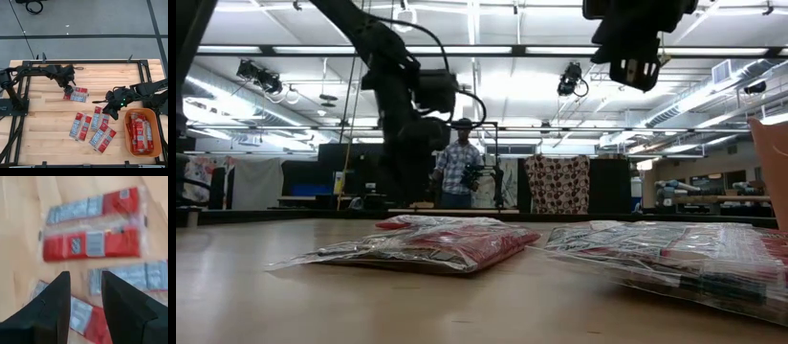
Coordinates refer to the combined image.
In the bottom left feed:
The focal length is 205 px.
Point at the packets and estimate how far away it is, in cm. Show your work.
Pixel: (93, 232)
Edge pixels: (91, 197), (94, 257)
Span in the image = √((94 - 91)² + (257 - 197)²) = 60 px
True span ≈ 9.6 cm
Depth = focal length × true span / span in the image = 205 × 9.6 / 60 = 32.8 cm
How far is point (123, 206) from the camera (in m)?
0.29
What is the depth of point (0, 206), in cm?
47.3
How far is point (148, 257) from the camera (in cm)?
26.9
